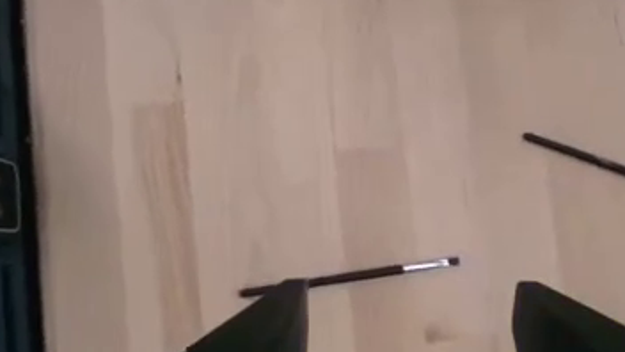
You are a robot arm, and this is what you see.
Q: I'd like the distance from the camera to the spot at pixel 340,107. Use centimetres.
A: 38.5 centimetres, roughly.
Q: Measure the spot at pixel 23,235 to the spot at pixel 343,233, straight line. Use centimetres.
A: Looks like 19.7 centimetres.
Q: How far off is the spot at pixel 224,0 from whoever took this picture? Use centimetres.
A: I'd say 39.6 centimetres.
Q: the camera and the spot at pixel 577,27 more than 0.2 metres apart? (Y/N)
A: Y
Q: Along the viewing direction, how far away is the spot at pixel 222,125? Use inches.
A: 15.1 inches.
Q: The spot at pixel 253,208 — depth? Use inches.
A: 14.8 inches, roughly.
